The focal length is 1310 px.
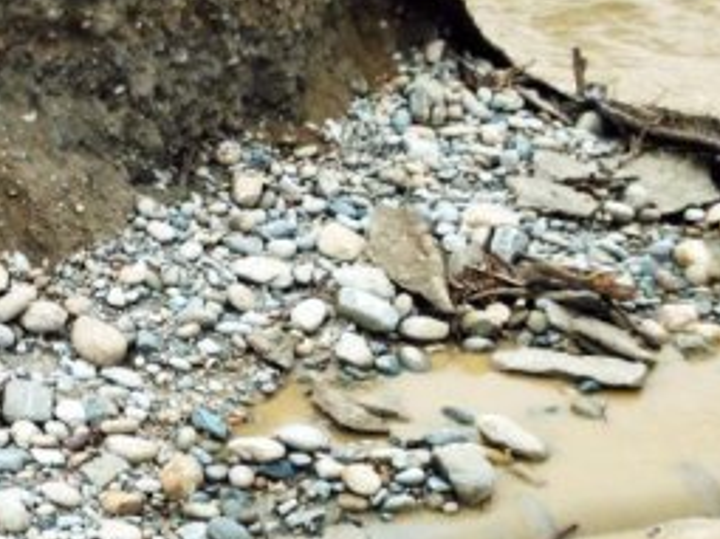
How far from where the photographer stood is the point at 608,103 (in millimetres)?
11136

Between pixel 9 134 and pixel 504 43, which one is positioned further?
pixel 504 43

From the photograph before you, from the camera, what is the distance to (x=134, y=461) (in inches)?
253

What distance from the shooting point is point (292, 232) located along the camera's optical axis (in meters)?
8.60

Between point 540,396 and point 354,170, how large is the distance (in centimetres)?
249

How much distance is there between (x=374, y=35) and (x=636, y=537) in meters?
5.20

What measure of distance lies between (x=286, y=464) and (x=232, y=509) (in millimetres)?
460

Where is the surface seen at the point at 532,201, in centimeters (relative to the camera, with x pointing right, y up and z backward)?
(119, 47, -948)

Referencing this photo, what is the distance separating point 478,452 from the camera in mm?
6967

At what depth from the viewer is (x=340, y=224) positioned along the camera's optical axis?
8748mm

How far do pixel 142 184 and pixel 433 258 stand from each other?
196 cm

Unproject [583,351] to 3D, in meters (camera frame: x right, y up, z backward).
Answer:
(1.35, -0.51, -8.23)

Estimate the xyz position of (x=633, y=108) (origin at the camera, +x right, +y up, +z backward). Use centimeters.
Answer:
(220, 129, -1115)

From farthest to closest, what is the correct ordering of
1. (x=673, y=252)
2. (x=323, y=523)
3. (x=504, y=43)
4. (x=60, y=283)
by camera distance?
(x=504, y=43)
(x=673, y=252)
(x=60, y=283)
(x=323, y=523)

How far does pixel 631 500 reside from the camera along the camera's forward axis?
704 centimetres

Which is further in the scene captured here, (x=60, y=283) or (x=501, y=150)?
(x=501, y=150)

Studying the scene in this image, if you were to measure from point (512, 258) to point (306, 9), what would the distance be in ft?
8.78

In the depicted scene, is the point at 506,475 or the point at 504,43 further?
the point at 504,43

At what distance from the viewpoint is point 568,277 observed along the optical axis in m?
8.60

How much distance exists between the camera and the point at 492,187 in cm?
966

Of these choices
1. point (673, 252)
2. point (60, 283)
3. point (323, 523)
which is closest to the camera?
point (323, 523)

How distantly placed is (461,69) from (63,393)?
5408 mm

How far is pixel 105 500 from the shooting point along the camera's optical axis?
6.09 m
